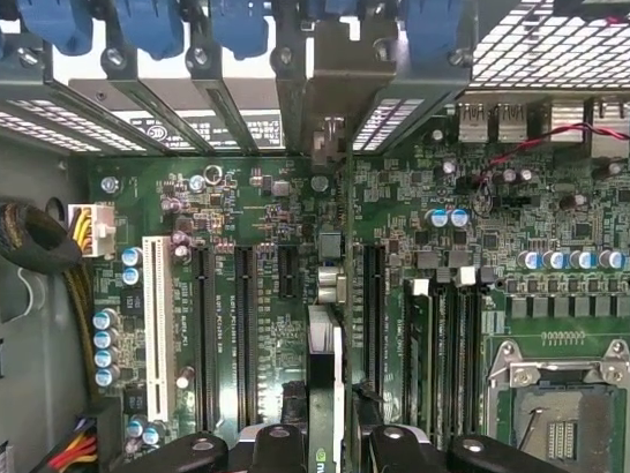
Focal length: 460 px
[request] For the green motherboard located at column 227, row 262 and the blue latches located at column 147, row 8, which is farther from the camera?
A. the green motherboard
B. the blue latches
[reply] A.
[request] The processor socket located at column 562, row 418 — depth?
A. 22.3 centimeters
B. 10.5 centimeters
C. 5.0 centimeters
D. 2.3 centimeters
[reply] A.
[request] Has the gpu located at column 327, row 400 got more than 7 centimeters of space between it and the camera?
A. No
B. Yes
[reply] B.
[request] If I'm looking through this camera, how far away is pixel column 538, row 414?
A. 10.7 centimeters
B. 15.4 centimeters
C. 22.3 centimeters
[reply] C.
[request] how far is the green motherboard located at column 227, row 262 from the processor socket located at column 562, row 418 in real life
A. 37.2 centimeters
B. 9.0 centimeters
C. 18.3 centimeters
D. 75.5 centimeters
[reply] C.
